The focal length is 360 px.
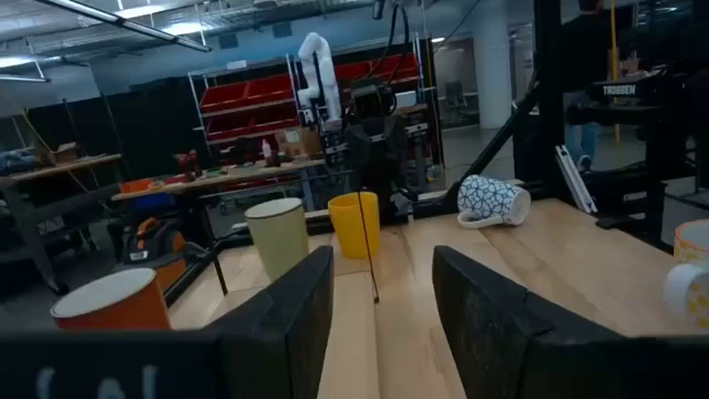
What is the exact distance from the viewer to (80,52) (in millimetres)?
4452

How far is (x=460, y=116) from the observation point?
4568 mm

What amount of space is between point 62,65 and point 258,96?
2888 mm

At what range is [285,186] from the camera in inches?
135.92

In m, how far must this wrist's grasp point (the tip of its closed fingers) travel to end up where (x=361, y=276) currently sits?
0.358

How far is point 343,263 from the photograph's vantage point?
0.611 meters

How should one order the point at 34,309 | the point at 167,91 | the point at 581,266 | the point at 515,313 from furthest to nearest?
1. the point at 167,91
2. the point at 34,309
3. the point at 581,266
4. the point at 515,313

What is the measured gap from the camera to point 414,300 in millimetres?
465

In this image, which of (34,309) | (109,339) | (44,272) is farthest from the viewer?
(44,272)

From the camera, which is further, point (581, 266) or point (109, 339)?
point (581, 266)

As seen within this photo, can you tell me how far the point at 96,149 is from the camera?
4.276 meters

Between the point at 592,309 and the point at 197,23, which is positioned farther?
the point at 197,23

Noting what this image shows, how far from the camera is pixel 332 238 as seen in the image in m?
0.733

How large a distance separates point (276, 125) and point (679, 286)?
3627mm

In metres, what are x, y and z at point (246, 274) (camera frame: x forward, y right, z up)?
(0.628, -0.194, -0.125)

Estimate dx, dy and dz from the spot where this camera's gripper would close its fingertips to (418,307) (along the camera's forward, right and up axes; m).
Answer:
(0.340, 0.066, -0.112)

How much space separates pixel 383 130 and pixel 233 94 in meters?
3.547

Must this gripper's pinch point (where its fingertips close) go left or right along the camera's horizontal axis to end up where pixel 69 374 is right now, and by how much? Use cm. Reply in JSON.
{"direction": "left", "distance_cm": 3.8}

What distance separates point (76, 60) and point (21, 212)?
222.3 cm

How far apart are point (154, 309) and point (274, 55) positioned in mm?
4795

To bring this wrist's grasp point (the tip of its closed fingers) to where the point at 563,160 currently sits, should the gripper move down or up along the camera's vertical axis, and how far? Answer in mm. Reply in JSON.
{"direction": "up", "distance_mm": 105}

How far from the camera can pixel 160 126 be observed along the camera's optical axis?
164.79 inches

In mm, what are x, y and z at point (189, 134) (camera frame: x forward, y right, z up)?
(4161, -1950, 797)

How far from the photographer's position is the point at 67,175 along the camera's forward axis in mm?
3764

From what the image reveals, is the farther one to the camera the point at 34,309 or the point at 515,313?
the point at 34,309

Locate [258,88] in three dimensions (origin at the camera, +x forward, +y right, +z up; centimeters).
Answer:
(368.8, -101.6, 118.5)

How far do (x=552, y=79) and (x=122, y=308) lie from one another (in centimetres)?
81.1
